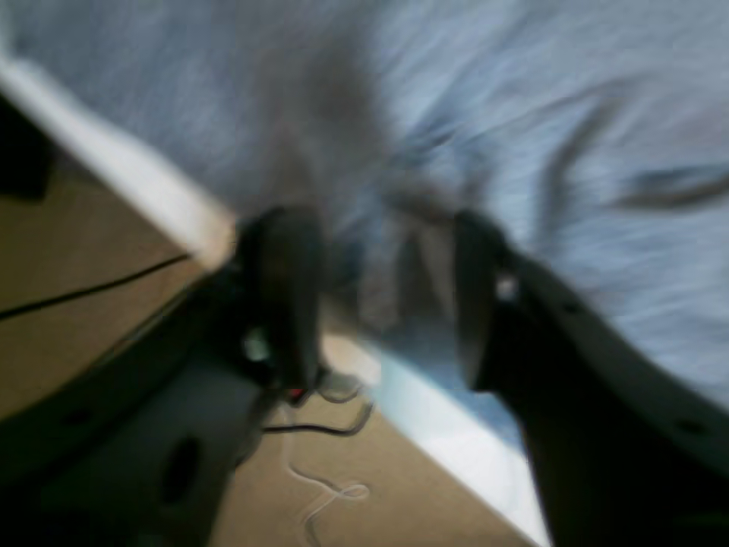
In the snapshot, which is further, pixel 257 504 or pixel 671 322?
pixel 257 504

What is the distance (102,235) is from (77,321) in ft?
0.859

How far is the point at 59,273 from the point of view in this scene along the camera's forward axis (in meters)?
1.118

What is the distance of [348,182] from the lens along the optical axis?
18.3 centimetres

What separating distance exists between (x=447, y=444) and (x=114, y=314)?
1.153 metres

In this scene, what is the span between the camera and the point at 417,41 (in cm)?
16.6

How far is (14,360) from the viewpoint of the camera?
47.73 inches

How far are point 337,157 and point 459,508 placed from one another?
1.042 meters

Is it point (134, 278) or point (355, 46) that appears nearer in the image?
point (355, 46)

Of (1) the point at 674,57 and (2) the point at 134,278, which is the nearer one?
(1) the point at 674,57

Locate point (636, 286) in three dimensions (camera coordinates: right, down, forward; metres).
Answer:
(0.112, 0.005, 0.166)

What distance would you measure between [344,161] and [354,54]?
0.043 m

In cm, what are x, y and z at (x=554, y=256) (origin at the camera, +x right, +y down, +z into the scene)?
(7.9, -0.7, 17.0)

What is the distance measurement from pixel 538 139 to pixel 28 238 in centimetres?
133.6

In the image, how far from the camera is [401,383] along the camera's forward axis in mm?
196

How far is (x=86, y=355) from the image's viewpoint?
116.5 cm

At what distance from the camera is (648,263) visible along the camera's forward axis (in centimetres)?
16.4

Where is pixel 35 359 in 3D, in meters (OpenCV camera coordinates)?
(-0.919, 0.241, 1.198)

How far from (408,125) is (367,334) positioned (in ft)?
0.308

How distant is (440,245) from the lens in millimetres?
179

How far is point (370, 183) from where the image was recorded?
0.180 m
